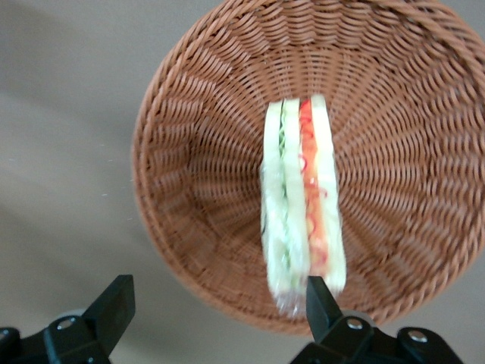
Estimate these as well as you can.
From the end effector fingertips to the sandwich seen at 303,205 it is 7.0 centimetres.
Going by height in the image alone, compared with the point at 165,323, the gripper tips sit higher.
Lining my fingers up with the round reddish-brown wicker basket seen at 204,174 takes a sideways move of 2.5 centimetres left.
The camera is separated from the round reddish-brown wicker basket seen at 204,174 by 27.9 centimetres.
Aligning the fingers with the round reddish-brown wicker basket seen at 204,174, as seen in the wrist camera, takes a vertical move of 4.3 centimetres up.
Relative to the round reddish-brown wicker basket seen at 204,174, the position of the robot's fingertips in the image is lower.
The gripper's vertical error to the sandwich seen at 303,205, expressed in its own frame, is 3.5 centimetres up.
